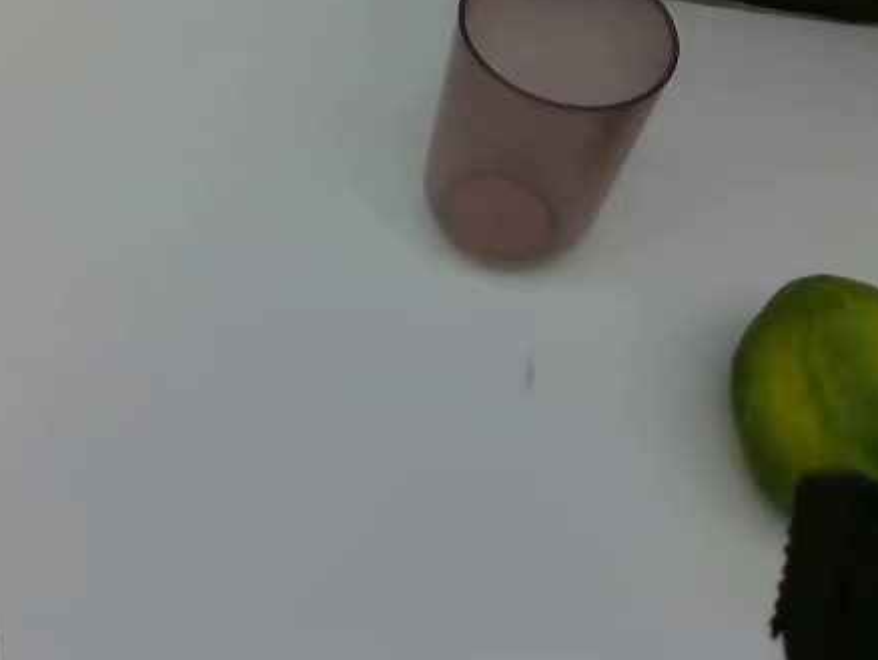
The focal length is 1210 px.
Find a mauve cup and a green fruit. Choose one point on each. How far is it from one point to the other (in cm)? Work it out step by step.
Mauve cup: pixel (564, 57), depth ~ 40.6 cm
Green fruit: pixel (834, 372), depth ~ 36.2 cm
Gap across the image ~ 12.3 cm
Depth gap = 40.6 - 36.2 = 4.4 cm
Straight-line distance = sqrt(gap across the image**2 + depth gap**2) = sqrt(12.3**2 + 4.4**2) = 13.1 cm
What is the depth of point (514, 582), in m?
0.367
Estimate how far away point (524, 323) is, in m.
0.423
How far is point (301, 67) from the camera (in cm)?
48.3
